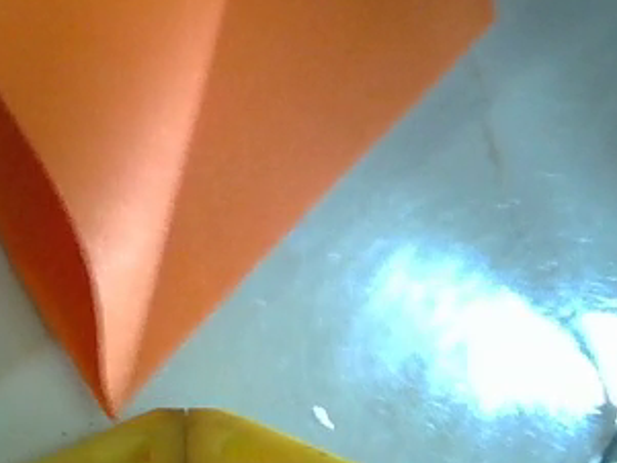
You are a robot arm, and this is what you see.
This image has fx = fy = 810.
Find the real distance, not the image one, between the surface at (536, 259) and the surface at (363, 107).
Around 0.079 m.
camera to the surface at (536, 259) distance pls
Around 0.186 m.
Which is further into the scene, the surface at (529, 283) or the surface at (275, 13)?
The surface at (529, 283).
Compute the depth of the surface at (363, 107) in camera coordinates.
Around 0.122 m.
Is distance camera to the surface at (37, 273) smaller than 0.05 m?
No.
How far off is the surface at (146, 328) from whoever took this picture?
Around 0.097 m.
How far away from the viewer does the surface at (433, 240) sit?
Around 0.150 m.
